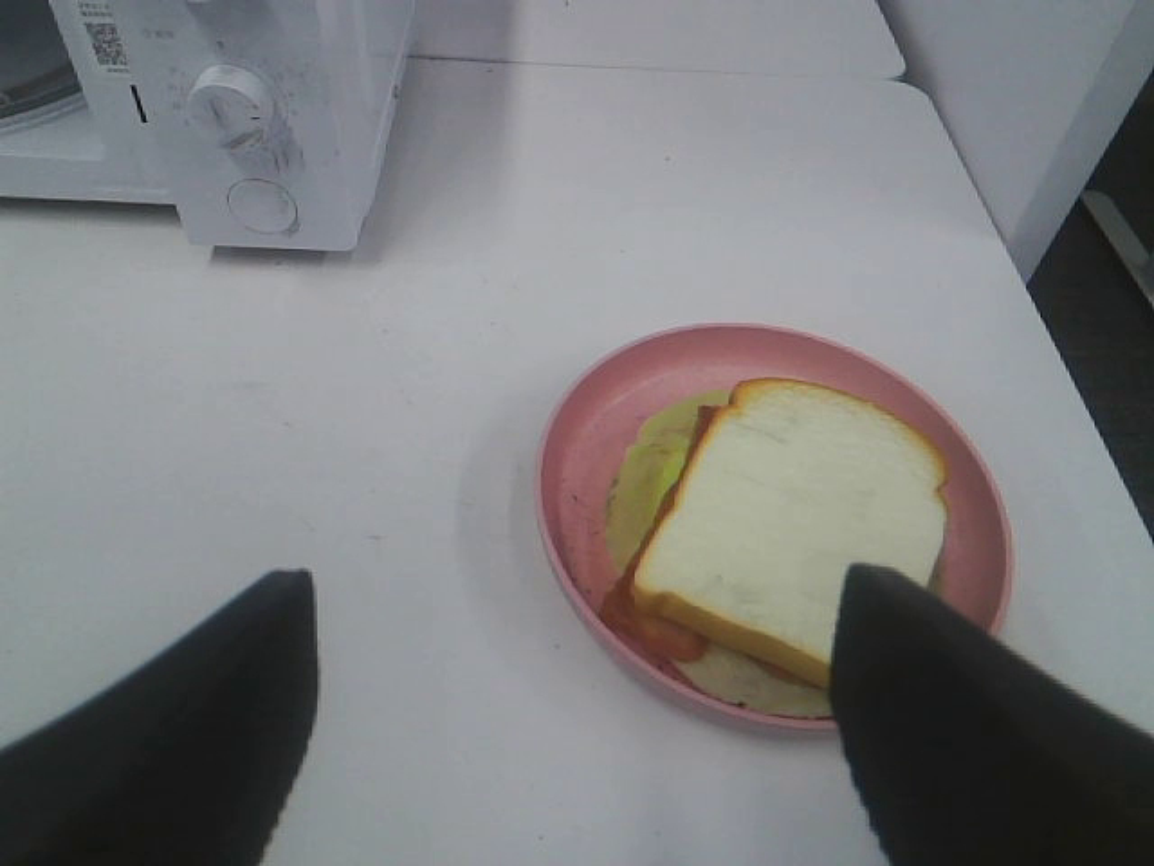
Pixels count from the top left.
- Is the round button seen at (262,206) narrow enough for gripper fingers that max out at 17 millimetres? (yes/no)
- no
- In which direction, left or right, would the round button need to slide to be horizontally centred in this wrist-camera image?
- right
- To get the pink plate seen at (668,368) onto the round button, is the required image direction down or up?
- up
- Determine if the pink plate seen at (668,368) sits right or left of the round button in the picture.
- right
